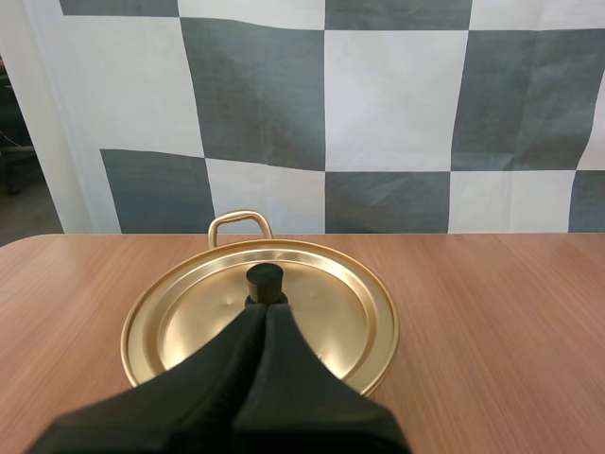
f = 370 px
Input: Please compare point x=195, y=64 and point x=187, y=377 and say which is nearer to the camera.
Output: point x=187, y=377
Input: Find the difference in distance from the camera, point x=277, y=84 versus point x=84, y=300. [cm]
Output: 6.5
Input: Are the camera and point x=250, y=131 separated by more than 69 centimeters?
Output: Nope
Input: Let me know the depth of point x=240, y=101. [cm]
Output: 42.6
Input: If you measured straight from point x=187, y=377 to point x=84, y=300 with a ruler, what would you get? [cm]
Output: 34.5
Input: I'm wondering how far point x=195, y=64 is from point x=277, y=84. [cm]
Output: 9.5
Input: Using depth, how far is point x=240, y=101 from point x=250, y=131? [cm]
Output: 3.6
